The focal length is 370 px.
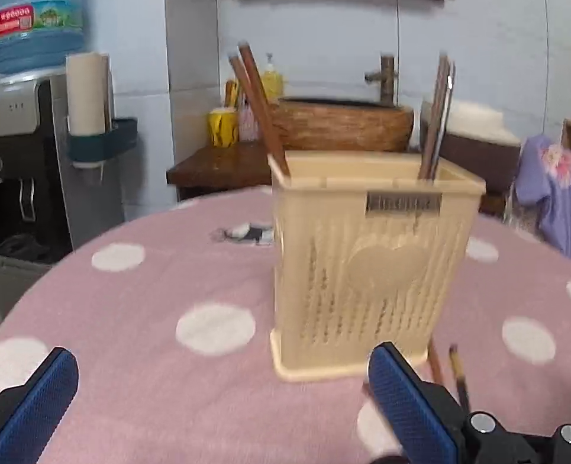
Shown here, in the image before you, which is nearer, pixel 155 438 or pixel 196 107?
pixel 155 438

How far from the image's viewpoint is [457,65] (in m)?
1.03

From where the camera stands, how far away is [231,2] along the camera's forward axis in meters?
1.02

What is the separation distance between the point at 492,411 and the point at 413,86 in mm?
1079

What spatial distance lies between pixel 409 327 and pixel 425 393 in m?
0.19

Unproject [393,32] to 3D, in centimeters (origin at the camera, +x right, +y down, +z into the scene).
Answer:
(37.2, -63.7, 101.3)

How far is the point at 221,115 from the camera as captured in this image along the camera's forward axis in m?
1.01

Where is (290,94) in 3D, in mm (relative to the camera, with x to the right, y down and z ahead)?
(29, -450, 1137)

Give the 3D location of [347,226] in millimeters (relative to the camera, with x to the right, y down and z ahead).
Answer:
(36, -3, 211)

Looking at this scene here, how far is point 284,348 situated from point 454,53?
1164 mm

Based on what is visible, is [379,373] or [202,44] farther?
[202,44]

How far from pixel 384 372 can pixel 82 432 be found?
215 mm

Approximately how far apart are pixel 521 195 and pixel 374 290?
0.68 metres

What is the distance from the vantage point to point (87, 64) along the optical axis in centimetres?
55.9

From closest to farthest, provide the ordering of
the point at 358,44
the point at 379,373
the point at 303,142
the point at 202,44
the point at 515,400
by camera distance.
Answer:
the point at 379,373, the point at 515,400, the point at 303,142, the point at 202,44, the point at 358,44

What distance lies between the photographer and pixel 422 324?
26.4cm

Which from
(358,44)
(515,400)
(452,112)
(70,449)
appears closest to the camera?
(70,449)

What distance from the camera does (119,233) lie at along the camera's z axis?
0.48 meters

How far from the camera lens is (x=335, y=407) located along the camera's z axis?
241mm

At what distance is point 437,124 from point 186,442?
0.30m

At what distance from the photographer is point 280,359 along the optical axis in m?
0.27

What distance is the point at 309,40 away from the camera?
1.06 metres
